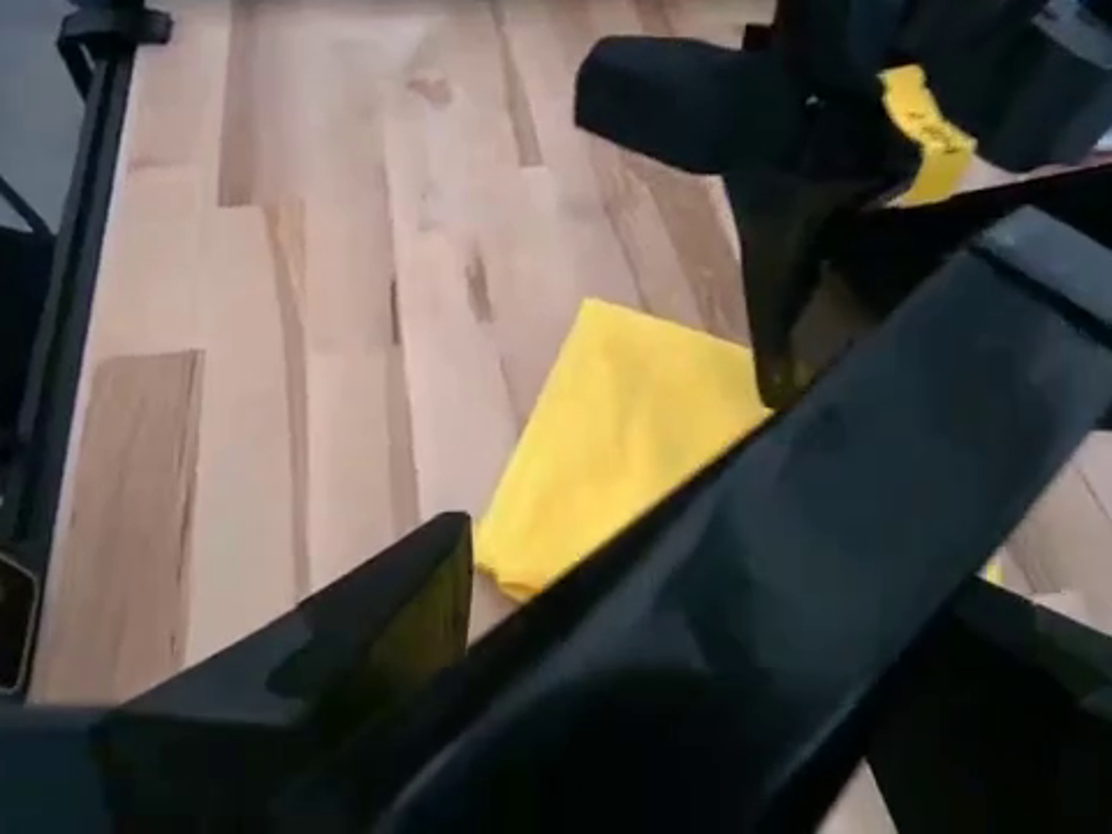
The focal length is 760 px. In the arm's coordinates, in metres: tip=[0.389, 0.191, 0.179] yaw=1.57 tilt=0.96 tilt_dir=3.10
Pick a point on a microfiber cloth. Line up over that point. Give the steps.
Microfiber cloth: pixel (649, 406)
Spot straight below the gripper: (576, 775)
Offset right in the picture ≈ 0.030 m
Offset up in the picture ≈ 0.146 m
Picture right, in the arm's axes = (cos(yaw), sin(yaw)) = (cos(1.57), sin(1.57)) = (0.001, 1.000)
Picture up, in the arm's axes = (-sin(yaw), cos(yaw)) = (-1.000, 0.001)
Move = offset right · picture right + offset up · picture up = 0.030 · (0.001, 1.000) + 0.146 · (-1.000, 0.001) = (-0.146, 0.030) m
Target = tip + move = (0.389, 0.191) + (-0.146, 0.030) = (0.243, 0.221) m
Length of the move = √((-0.146)² + 0.030²) = 0.149 m
Lined up before the move (within 0.02 m)? 0.149 ≥ 0.02, so no
